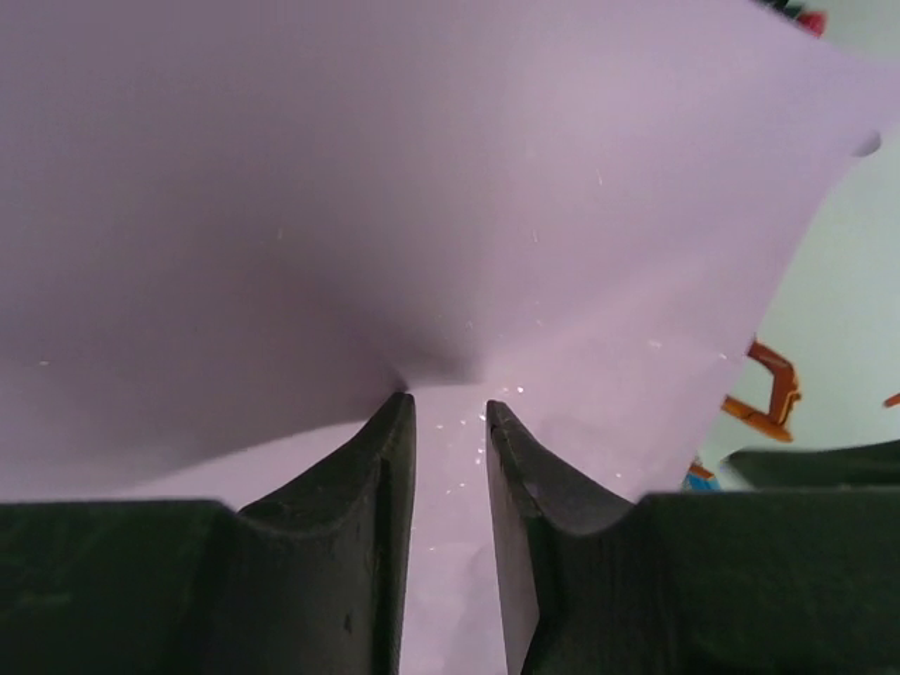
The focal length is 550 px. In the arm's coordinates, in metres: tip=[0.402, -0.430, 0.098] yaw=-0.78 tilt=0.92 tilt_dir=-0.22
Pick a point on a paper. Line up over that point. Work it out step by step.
Paper: at (286, 211)
Spot straight below the gripper: (394, 381)
Gap right in the image ~ -0.022 m
Gap up in the image ~ 0.052 m
Image right, in the arm's axes = (cos(yaw), sin(yaw)) = (cos(-0.78), sin(-0.78)) = (0.711, -0.703)
Image up, in the arm's axes = (-sin(yaw), cos(yaw)) = (0.703, 0.711)
Move = gap right * image right + gap up * image up = -0.022 * (0.711, -0.703) + 0.052 * (0.703, 0.711) = (0.021, 0.052) m
New position = tip + move = (0.402, -0.430) + (0.021, 0.052) = (0.423, -0.378) m
Length of the move = sqrt(0.021**2 + 0.052**2) = 0.056 m
Already lined up (within 0.02 m)? 0.056 >= 0.02, so no
